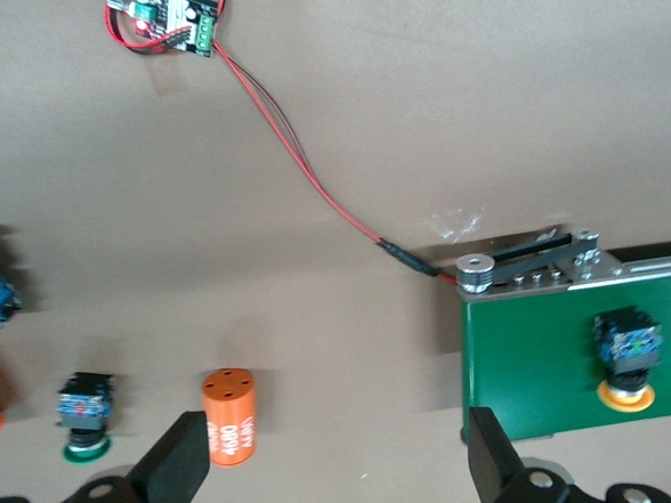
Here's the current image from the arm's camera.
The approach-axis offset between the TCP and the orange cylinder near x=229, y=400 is 20.7 centimeters.
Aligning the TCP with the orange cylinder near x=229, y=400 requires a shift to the left.
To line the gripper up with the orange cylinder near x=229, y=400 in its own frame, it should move 10.9 centimeters left and 8.4 centimeters down.
